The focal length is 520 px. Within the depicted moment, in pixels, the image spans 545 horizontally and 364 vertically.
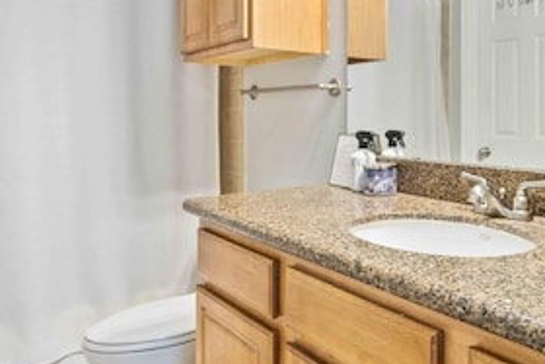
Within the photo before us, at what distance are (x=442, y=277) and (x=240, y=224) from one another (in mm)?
562

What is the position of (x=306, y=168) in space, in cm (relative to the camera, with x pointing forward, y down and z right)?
(188, -6, 13)

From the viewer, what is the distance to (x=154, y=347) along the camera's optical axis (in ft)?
5.64

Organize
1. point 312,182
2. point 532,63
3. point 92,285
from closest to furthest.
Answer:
point 532,63 → point 312,182 → point 92,285

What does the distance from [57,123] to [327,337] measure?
154 centimetres

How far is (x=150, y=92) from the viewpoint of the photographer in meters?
2.26

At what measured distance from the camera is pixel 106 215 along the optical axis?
2.23m

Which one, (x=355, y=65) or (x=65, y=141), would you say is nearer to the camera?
(x=355, y=65)

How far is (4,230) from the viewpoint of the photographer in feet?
6.79

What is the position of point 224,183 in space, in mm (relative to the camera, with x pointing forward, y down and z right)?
(2538, -4, -202)

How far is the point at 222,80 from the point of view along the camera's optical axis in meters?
2.47

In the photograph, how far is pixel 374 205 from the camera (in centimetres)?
137

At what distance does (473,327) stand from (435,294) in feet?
0.21

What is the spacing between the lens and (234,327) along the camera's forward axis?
50.2 inches

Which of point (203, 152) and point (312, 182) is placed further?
point (203, 152)

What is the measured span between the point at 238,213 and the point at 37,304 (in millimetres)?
1188

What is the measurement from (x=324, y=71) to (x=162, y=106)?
82cm

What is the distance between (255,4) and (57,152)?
1008mm

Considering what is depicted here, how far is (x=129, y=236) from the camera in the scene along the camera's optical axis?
229 centimetres

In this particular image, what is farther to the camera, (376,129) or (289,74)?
(289,74)

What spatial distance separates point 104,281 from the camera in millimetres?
2258

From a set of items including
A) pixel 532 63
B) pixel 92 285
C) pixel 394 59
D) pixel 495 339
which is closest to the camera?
pixel 495 339

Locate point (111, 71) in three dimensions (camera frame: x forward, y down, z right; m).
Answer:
(2.18, -0.46, -0.62)
